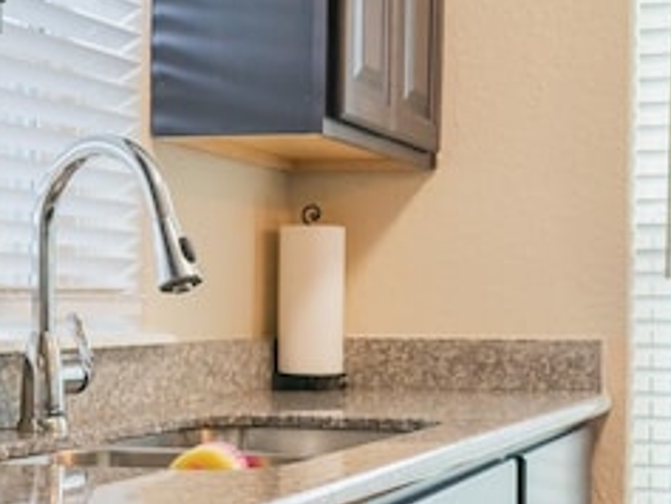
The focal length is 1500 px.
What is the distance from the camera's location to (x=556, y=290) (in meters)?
2.88

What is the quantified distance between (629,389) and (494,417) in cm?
69

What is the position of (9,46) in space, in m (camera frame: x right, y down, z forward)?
(-0.44, -0.28, 2.11)

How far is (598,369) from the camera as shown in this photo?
2830mm

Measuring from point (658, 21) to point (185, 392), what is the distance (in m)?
1.14

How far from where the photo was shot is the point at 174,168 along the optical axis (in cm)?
254

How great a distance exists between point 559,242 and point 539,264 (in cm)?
6

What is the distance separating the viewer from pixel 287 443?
2282 millimetres

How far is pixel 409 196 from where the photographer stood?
299cm

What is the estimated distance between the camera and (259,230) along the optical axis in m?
2.89

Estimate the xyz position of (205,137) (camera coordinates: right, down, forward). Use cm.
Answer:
(-21, -18, 248)

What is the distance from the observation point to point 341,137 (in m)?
2.45

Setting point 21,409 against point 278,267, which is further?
point 278,267

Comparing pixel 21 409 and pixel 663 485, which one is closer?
pixel 21 409

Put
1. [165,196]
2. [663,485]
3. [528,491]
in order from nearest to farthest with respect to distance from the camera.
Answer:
[165,196] < [528,491] < [663,485]

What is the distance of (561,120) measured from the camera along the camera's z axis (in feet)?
9.46

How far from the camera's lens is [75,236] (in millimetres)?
2294

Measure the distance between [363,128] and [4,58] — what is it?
26.5 inches

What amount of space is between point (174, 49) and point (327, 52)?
266mm

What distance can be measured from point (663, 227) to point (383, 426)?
33.8 inches

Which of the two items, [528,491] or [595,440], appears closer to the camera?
[528,491]

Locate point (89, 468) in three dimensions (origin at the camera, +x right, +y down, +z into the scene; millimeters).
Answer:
(-302, 267, 1848)

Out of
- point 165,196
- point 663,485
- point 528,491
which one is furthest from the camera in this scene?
point 663,485
